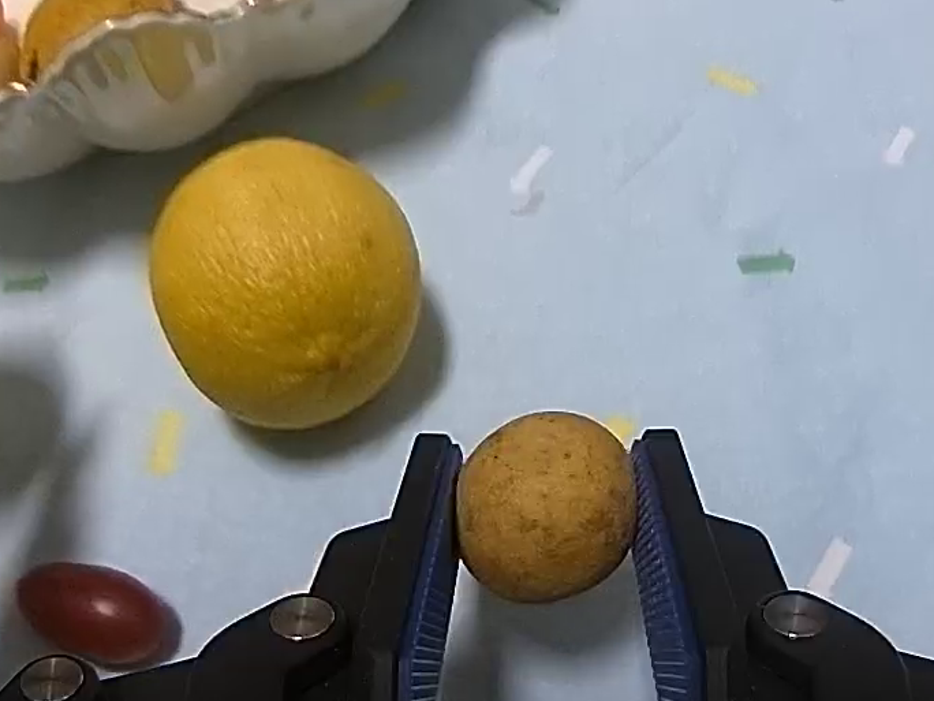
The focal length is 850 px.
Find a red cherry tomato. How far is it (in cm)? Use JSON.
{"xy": [92, 611], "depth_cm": 13.1}
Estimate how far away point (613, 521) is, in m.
0.10
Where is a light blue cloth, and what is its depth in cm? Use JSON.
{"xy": [806, 170], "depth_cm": 20.5}
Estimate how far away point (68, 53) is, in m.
0.15
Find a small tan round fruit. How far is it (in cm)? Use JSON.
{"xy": [544, 506], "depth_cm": 10.3}
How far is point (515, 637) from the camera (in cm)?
14.2
